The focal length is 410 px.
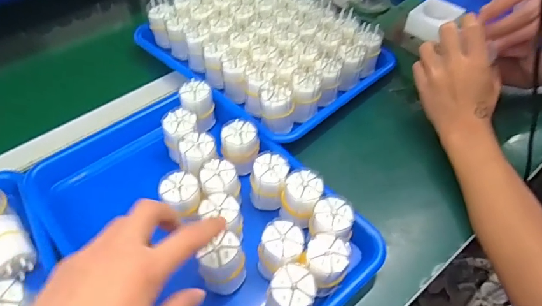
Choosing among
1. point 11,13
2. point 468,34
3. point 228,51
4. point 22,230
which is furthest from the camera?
point 11,13

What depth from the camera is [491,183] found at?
0.43 meters

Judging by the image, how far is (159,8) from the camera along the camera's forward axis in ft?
1.97

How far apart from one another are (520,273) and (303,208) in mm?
213

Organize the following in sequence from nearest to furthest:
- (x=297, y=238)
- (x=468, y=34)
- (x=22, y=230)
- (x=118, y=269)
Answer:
(x=118, y=269) → (x=297, y=238) → (x=22, y=230) → (x=468, y=34)

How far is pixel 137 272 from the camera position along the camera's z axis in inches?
10.45

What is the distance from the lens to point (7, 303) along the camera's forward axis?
338 mm

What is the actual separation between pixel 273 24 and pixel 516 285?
1.382ft

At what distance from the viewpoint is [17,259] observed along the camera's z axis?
389mm

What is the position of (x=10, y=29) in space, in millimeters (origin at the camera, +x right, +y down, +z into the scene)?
(-502, -237, 795)

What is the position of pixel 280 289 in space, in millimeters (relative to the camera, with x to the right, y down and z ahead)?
(8, 114, 345)

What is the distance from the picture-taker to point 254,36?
0.56m

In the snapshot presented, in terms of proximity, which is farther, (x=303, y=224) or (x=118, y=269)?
(x=303, y=224)

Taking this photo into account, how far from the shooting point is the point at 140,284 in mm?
265

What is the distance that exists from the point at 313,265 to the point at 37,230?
10.91 inches

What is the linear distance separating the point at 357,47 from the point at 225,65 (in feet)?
0.57

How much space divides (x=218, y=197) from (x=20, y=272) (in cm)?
20.0

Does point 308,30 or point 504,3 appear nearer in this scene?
point 504,3

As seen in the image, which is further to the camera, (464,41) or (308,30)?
(308,30)

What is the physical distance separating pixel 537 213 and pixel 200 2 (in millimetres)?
506

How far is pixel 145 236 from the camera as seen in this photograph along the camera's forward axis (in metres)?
0.30

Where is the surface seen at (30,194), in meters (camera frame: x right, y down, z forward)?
(-0.256, 0.044, 0.439)

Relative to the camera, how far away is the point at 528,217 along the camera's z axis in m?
0.40
